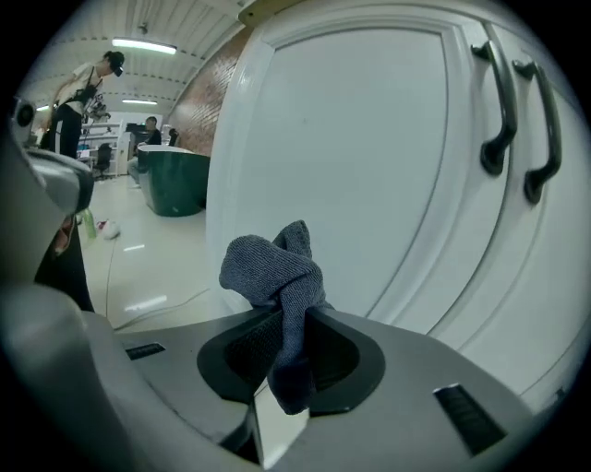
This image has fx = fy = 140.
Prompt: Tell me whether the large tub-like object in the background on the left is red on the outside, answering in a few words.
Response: No, it's dark green.

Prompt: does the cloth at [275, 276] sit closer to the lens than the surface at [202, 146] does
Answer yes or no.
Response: yes

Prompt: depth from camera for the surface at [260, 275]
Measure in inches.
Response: Around 3.6 inches.

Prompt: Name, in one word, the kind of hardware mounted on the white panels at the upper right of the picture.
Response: Handles

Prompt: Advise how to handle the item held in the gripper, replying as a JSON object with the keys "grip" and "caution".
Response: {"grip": "Pinch the bunched fabric firmly between the jaws", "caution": "Keep the loose ends from snagging on the cabinet handles"}

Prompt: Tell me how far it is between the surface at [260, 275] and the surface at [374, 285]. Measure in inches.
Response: Just about 3.4 inches.

